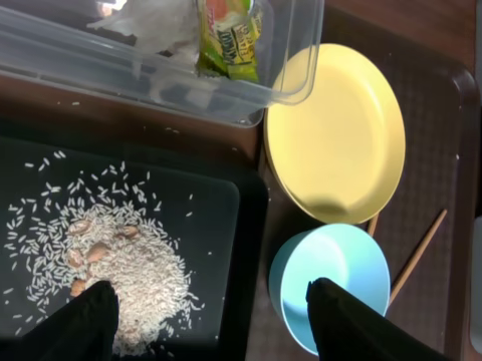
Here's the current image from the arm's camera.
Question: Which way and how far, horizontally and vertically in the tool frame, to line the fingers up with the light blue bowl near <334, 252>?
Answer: 12.9 cm right; 14.1 cm down

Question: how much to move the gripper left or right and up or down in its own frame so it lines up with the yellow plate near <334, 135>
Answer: 13.7 cm right; 4.0 cm down

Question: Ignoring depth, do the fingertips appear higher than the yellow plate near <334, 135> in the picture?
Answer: no

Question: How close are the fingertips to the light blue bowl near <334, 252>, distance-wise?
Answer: 27.6 cm

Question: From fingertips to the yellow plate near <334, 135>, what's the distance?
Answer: 30.7 cm

